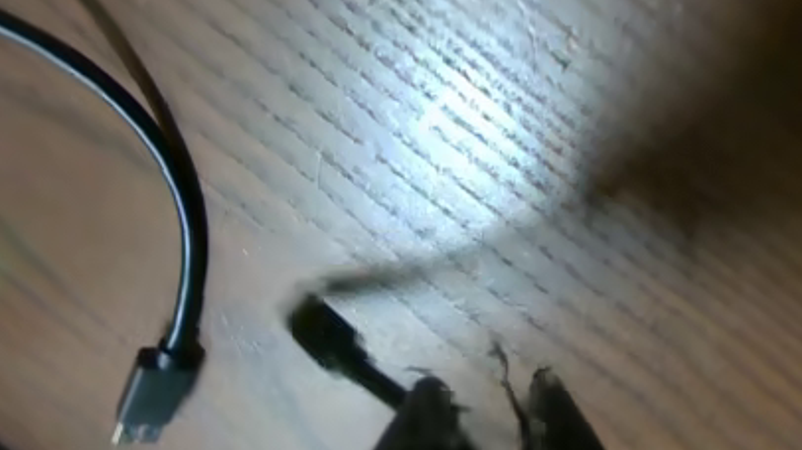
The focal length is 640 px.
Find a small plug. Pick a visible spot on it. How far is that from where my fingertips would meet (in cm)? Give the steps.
Where the fingertips would meet: at (474, 441), depth ~ 9.5 cm
Small plug: at (155, 393), depth ~ 18.7 cm
Forward = object depth - fingertip depth = 18.7 - 9.5 = 9.2 cm
Right of the fingertips ~ -9.4 cm
Down from the fingertips ~ 2.0 cm
Straight-line distance = sqrt(forward**2 + right**2 + down**2) = sqrt(9.2**2 + (-9.4)**2 + 2.0**2) = 13.3 cm
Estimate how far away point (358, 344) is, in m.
0.153
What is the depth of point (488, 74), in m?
0.109
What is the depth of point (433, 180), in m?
0.123
